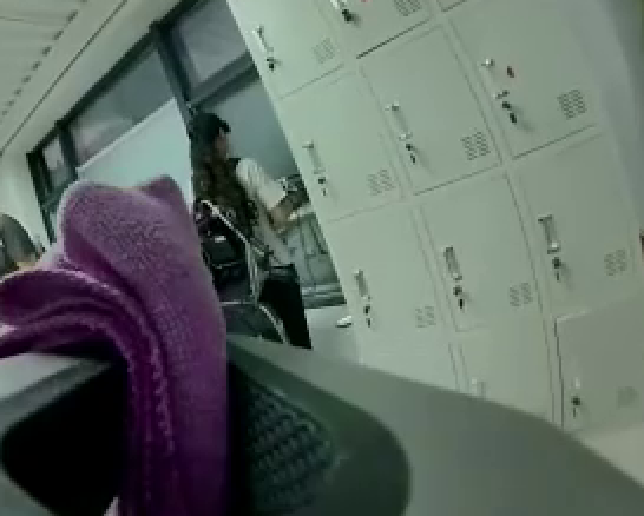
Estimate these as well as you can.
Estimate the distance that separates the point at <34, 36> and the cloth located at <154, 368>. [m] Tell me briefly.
3.16 m
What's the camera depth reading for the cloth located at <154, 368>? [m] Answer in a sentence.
It's 0.09 m away.
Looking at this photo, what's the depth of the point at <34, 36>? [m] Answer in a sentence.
It's roughly 1.76 m from the lens.
